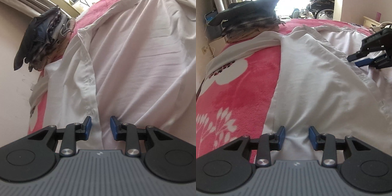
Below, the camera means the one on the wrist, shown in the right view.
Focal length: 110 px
sensor-to-point [340, 143] distance - 8.7 cm
point [290, 167] distance from viewpoint - 5.4 cm
the pink floral blanket at pixel [238, 93] depth - 19.6 cm
